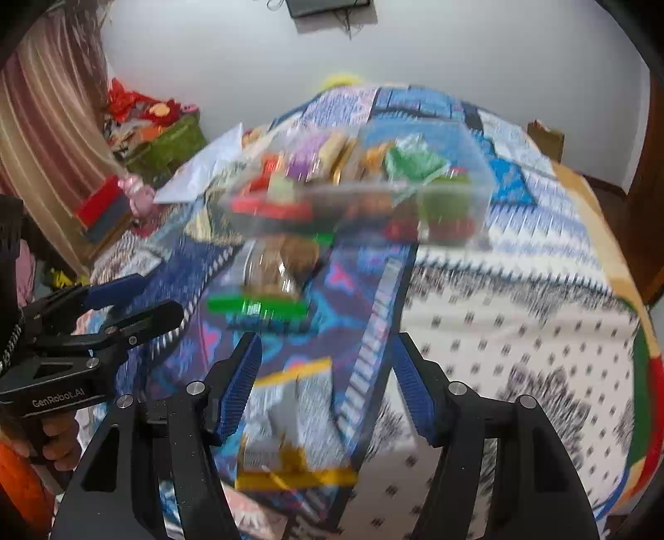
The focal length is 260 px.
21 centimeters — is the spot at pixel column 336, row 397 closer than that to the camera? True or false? true
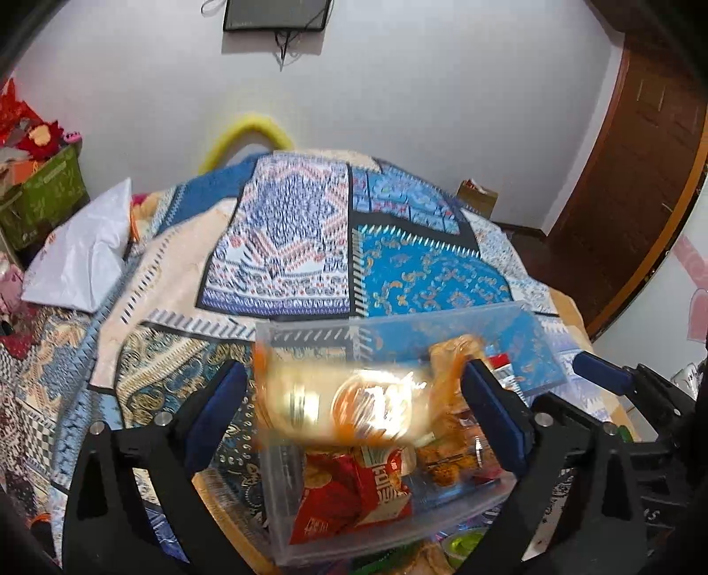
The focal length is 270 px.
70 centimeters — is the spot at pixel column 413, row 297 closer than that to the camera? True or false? true
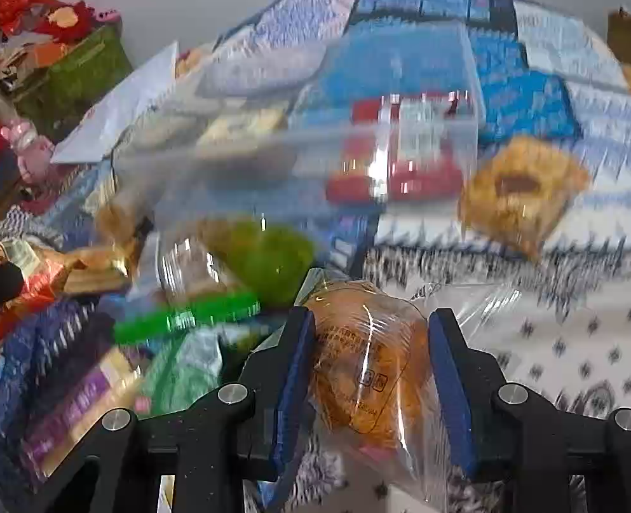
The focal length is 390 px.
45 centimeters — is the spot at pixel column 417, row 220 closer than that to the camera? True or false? true
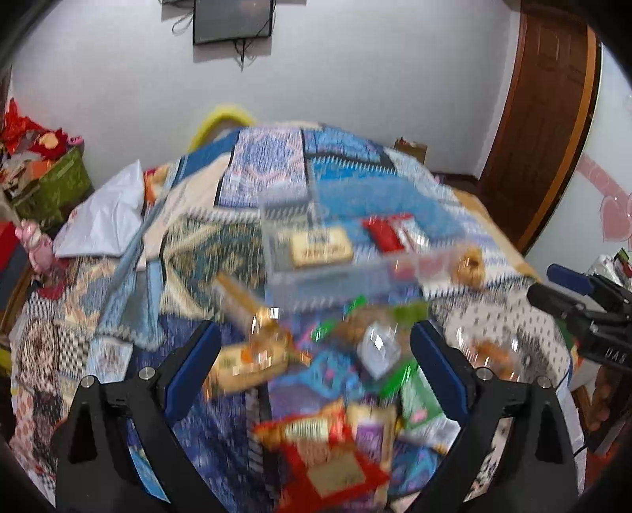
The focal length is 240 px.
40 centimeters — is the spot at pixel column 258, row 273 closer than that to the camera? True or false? true
